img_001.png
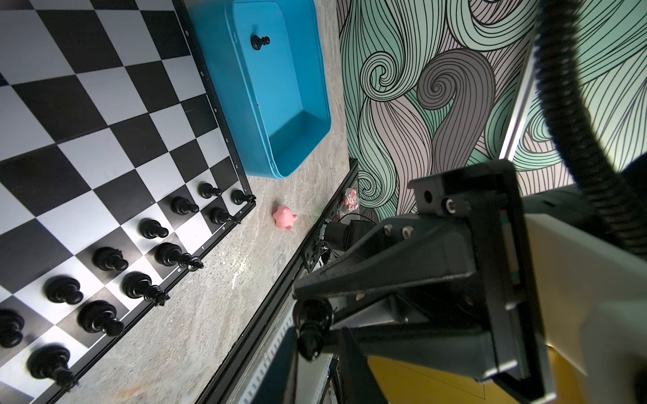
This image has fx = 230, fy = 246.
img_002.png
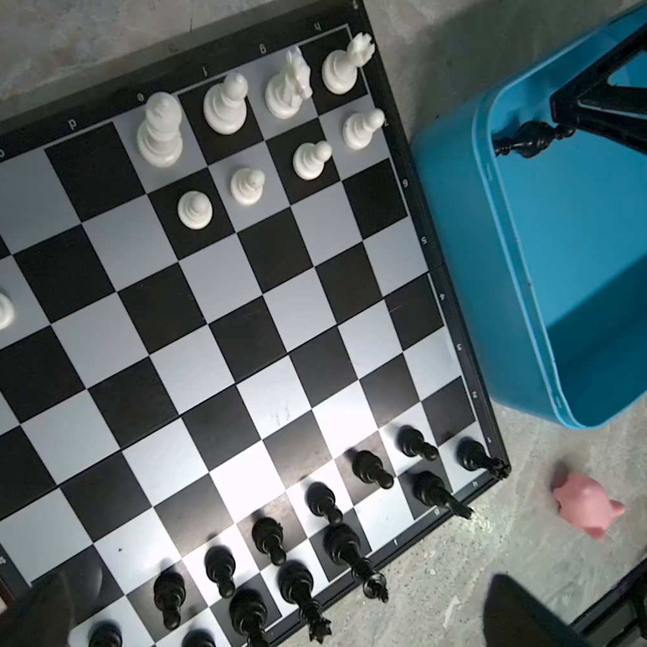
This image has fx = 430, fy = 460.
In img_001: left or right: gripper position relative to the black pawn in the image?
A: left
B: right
B
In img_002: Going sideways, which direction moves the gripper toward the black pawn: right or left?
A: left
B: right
A
